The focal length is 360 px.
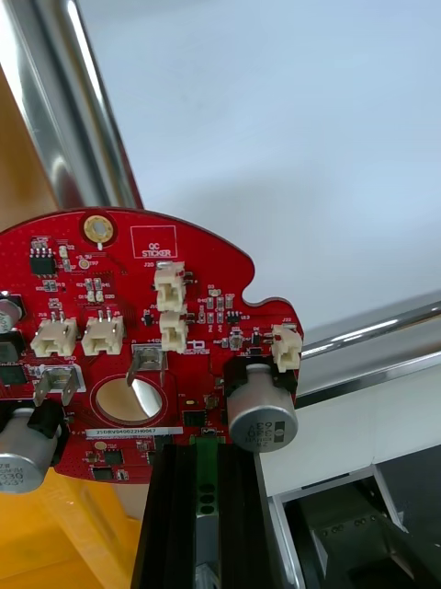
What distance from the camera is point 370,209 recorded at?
0.204 meters

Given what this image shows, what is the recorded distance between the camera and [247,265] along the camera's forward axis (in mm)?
91

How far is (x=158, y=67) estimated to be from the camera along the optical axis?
15.7 centimetres

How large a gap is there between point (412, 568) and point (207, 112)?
1.879 feet

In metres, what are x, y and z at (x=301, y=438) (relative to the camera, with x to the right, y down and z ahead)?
(0.071, 0.120, 0.283)

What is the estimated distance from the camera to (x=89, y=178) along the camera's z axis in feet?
0.535

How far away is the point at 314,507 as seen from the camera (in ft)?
1.854

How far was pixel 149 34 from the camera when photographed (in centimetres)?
15.1

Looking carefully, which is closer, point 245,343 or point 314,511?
point 245,343

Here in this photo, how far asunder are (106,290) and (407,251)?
0.646ft

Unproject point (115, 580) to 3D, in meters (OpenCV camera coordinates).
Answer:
(-0.055, 0.167, 0.203)

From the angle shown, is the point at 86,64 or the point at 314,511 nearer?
the point at 86,64

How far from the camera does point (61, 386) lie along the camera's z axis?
9.9 cm

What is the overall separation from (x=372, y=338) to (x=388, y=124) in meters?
0.129

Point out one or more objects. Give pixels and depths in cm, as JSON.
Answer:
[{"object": "red circuit board", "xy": [129, 286], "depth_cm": 9.1}]

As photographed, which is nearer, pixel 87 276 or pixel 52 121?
pixel 87 276

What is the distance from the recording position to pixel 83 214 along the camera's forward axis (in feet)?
0.271

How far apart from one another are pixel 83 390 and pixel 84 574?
0.934ft
